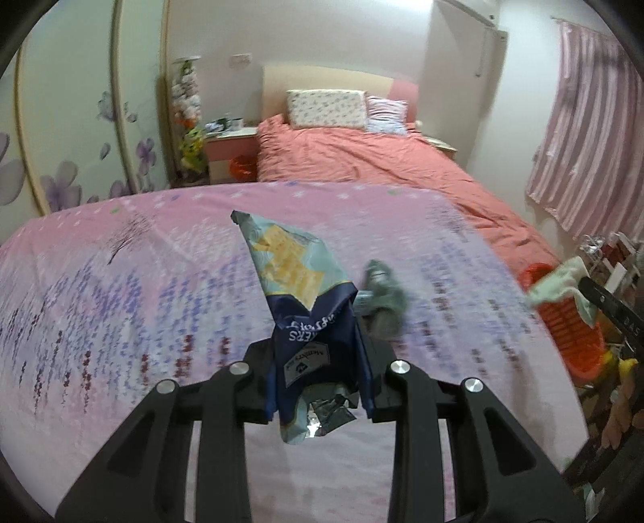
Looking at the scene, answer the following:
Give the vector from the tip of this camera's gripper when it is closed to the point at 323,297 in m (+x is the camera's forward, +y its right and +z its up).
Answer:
(-0.033, 0.001, 0.021)

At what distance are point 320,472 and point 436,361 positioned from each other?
5.95 inches

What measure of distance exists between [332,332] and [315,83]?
7.259 ft

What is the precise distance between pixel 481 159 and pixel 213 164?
3.004 meters

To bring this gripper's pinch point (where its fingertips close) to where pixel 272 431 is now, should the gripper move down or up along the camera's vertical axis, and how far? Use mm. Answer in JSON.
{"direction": "down", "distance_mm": 98}

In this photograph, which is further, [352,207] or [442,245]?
[352,207]

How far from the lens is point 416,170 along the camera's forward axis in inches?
53.15

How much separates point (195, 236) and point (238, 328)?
166 millimetres

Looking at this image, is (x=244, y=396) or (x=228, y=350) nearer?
(x=244, y=396)

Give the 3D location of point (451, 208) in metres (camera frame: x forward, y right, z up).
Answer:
(0.455, 0.271, 0.111)

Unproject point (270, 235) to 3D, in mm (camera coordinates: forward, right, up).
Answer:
(109, -22, 12)

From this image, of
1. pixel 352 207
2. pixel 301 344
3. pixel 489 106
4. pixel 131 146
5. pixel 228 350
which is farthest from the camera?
pixel 489 106

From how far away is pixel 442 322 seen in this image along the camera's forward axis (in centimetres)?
24.8

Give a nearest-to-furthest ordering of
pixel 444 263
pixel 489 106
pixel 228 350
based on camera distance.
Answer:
pixel 228 350
pixel 444 263
pixel 489 106

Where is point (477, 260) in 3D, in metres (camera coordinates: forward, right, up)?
(0.336, 0.248, 0.002)

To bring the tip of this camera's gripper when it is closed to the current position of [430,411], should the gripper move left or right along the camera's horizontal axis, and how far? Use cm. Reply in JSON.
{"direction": "right", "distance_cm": 3.0}

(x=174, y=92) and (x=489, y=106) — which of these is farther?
(x=489, y=106)

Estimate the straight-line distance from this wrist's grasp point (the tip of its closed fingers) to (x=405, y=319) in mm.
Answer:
151

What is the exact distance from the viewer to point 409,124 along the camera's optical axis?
6.660 ft

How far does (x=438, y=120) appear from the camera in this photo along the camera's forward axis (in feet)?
7.239

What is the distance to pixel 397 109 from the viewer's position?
191.3 cm

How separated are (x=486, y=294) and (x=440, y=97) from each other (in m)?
2.737

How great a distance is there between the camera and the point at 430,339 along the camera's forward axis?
0.760ft

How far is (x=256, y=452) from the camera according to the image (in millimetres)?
142

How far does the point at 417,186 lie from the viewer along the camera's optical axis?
1.172 m

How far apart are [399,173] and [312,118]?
36.62 inches

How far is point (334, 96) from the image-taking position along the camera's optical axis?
67.28 inches
